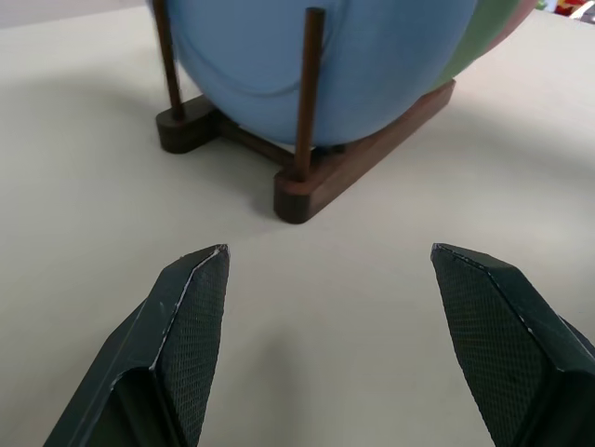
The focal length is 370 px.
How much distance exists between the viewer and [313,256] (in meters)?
0.182

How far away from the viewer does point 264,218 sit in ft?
0.657

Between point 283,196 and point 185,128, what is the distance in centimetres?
9.0

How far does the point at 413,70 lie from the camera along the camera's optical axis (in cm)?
14.9

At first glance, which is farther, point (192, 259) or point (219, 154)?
point (219, 154)

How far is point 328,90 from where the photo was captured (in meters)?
0.161

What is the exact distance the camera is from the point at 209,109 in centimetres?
24.4

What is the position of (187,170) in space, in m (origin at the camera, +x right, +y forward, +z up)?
(-0.068, 0.225, 0.033)

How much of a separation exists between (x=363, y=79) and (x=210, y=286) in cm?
11.0

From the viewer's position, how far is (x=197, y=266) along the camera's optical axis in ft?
0.264

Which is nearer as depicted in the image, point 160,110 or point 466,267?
point 466,267

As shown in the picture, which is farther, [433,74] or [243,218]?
[243,218]

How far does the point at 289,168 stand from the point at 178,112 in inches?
3.49

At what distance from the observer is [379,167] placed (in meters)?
0.245

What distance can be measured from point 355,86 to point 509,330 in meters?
0.119

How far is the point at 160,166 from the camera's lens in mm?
227

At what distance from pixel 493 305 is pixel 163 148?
8.71 inches

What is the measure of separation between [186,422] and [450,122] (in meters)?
0.300

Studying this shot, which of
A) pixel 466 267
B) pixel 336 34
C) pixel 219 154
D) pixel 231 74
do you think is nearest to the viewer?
pixel 466 267

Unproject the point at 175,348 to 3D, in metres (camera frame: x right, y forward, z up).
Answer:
(-0.021, 0.064, -0.022)

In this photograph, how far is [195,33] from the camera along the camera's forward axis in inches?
7.67

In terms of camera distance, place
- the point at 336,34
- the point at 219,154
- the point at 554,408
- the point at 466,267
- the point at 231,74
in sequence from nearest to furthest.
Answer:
the point at 554,408, the point at 466,267, the point at 336,34, the point at 231,74, the point at 219,154

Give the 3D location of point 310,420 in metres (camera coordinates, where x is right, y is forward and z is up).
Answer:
(0.004, 0.120, -0.064)
